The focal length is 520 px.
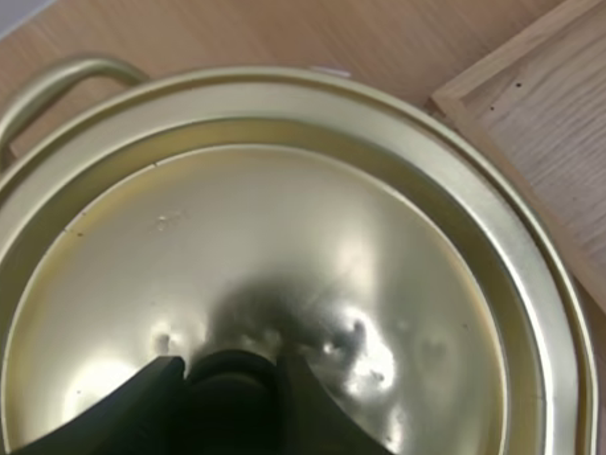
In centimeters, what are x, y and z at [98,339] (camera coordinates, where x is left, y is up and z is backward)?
(5.7, -3.1, -13.9)

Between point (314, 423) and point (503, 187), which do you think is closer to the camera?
point (314, 423)

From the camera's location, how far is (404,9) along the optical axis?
0.770 feet

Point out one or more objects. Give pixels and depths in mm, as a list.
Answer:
- lid (383,287): 138 mm
- black knob (226,433): 107 mm

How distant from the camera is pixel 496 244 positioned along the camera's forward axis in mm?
131

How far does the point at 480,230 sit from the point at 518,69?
11.3 centimetres

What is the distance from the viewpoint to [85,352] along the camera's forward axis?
139 mm

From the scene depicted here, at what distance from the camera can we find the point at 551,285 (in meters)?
0.130

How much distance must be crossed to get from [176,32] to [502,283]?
182mm

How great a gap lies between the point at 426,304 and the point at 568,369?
3.8 centimetres

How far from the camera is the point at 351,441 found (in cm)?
7.8

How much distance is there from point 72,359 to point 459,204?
0.369ft

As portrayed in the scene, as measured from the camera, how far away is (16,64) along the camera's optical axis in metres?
0.235

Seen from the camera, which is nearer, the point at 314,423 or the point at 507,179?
the point at 314,423

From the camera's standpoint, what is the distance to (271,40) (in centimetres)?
23.4

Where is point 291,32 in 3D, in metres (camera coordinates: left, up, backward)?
(0.005, 0.088, -0.235)

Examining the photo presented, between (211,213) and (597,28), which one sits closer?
(211,213)

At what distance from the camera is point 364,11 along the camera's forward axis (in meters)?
0.235
